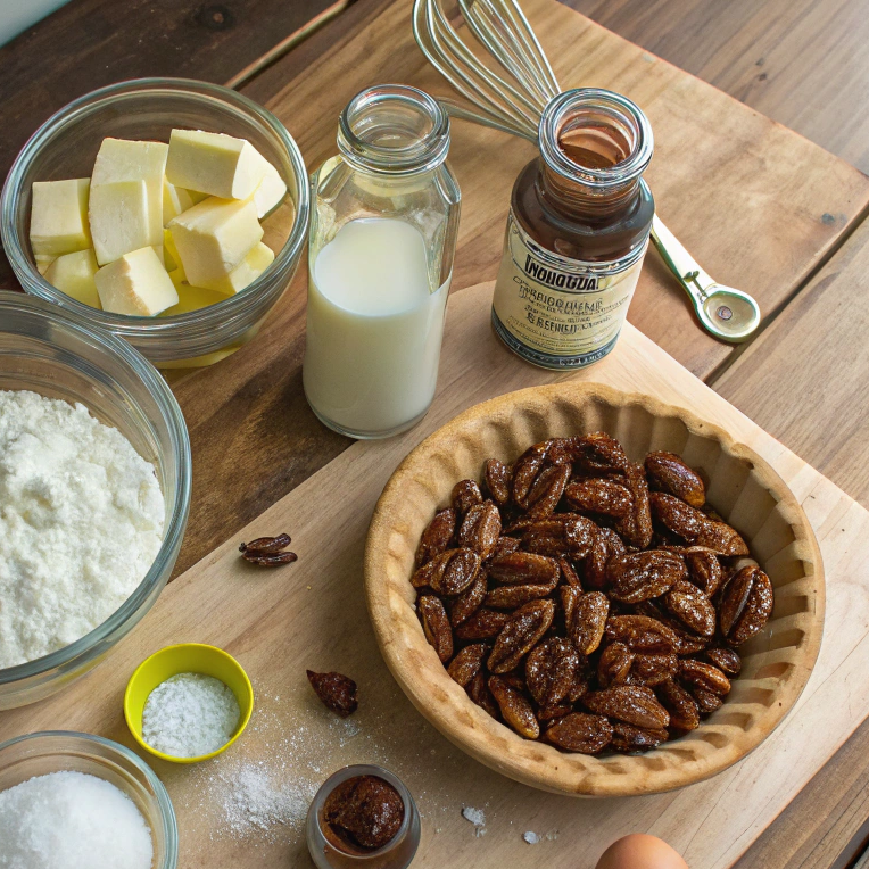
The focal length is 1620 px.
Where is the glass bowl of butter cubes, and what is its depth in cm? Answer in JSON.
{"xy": [160, 215], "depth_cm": 78.7}
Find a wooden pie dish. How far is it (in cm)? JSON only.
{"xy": [640, 437], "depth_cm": 77.0}
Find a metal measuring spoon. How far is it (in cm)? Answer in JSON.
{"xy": [684, 267], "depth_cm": 82.7}
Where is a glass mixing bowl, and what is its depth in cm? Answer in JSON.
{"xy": [155, 124], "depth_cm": 83.8}
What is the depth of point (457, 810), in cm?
71.6
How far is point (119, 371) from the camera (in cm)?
74.8
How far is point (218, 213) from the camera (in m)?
0.769
